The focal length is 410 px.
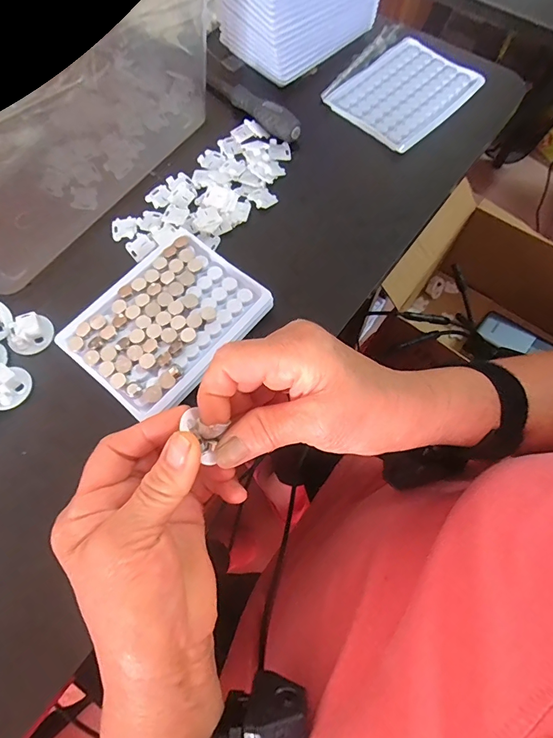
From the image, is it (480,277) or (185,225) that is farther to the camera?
(480,277)

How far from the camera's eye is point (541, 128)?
46.24 inches

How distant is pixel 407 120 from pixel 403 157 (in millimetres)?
38

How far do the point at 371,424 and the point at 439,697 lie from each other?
0.387 feet

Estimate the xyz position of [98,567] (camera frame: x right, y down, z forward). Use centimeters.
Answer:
(-8.2, 9.1, 18.8)

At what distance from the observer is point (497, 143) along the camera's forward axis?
3.961 ft

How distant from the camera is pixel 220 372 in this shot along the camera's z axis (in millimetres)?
215

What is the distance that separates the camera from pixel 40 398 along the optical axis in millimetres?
298

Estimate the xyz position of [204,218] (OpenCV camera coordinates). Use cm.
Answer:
(-6.0, -12.6, 34.1)

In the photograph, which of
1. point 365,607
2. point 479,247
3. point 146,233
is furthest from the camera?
point 479,247

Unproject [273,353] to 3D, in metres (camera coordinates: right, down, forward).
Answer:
(-0.002, -0.008, 0.207)

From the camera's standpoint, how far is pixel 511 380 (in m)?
0.27

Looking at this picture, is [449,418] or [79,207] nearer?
[449,418]

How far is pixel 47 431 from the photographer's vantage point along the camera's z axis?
288mm

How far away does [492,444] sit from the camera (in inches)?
10.30

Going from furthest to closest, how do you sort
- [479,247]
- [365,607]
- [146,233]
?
1. [479,247]
2. [146,233]
3. [365,607]

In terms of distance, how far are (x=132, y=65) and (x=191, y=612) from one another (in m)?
0.46

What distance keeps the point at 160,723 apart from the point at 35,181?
39.3 cm

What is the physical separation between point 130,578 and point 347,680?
4.96 inches

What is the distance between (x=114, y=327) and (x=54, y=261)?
10.4cm

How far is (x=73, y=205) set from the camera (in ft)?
1.15

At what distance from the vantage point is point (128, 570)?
185 millimetres

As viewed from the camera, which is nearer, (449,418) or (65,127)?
(449,418)
